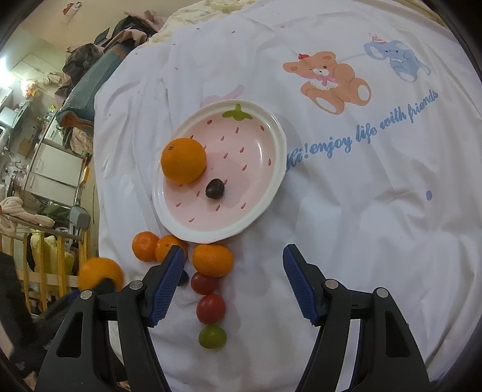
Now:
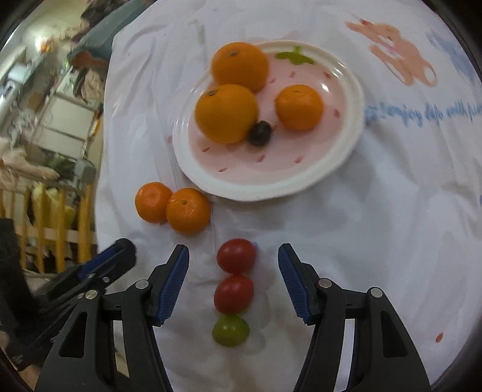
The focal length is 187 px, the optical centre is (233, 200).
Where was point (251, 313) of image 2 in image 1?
[226, 322]
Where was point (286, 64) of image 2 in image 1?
[231, 121]
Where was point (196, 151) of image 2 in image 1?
[171, 206]
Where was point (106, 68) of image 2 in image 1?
[91, 128]
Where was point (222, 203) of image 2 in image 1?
[194, 244]
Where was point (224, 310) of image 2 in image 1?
[205, 320]
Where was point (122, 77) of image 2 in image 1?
[107, 138]
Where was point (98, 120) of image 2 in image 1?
[86, 166]
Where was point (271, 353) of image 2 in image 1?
[246, 353]
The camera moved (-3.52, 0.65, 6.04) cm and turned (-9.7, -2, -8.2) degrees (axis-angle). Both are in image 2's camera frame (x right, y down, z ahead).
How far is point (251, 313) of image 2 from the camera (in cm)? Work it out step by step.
In image 1: (226, 322)
Lens distortion: too large to triangulate
Estimated depth ≈ 14.2 cm
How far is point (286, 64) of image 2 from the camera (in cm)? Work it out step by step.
In image 1: (231, 121)
Lens distortion: too large to triangulate
Estimated depth ≈ 16.5 cm
